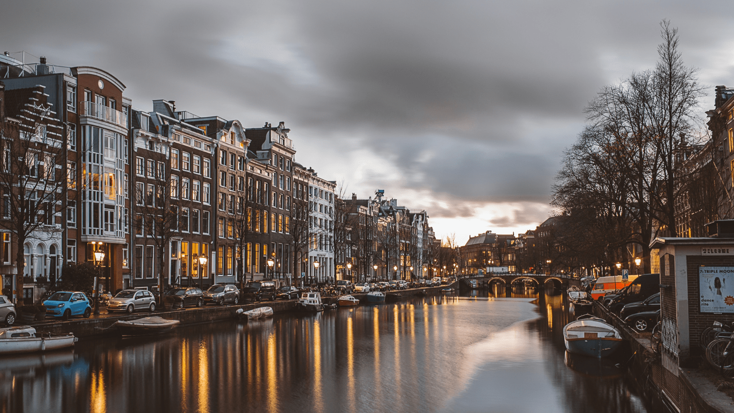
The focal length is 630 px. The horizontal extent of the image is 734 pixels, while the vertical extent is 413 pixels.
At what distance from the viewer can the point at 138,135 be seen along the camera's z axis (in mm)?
61403

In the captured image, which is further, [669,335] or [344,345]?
[344,345]

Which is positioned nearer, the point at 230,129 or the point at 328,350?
the point at 328,350

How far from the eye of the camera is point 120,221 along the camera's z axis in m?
57.1

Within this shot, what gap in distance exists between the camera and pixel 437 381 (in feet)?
92.7

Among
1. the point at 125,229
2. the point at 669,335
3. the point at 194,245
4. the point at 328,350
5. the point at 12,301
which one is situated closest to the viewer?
the point at 669,335

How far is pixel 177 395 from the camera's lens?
23226mm

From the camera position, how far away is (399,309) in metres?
78.5

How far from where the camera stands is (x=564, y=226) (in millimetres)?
69882

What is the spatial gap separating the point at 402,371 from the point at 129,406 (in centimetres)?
1342

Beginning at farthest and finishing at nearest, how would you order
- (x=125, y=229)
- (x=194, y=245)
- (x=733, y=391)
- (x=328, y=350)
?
1. (x=194, y=245)
2. (x=125, y=229)
3. (x=328, y=350)
4. (x=733, y=391)

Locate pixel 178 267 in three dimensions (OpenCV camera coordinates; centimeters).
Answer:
(-2014, 658, 6774)

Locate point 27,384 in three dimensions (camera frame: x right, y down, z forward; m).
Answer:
(-12.72, 6.69, 23.74)

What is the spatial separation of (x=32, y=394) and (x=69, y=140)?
34967 millimetres

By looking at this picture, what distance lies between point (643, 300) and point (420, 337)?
15266 millimetres

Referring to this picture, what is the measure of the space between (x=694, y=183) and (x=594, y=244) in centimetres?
1016

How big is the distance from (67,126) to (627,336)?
44731 mm

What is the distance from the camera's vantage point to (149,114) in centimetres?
6450

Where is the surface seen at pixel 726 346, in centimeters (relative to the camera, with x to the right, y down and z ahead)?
(1010, 394, 1778)

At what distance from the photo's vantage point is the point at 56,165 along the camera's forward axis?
50337mm

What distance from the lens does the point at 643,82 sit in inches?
1634

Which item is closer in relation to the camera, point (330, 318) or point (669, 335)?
point (669, 335)

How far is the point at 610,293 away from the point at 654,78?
23.7 meters
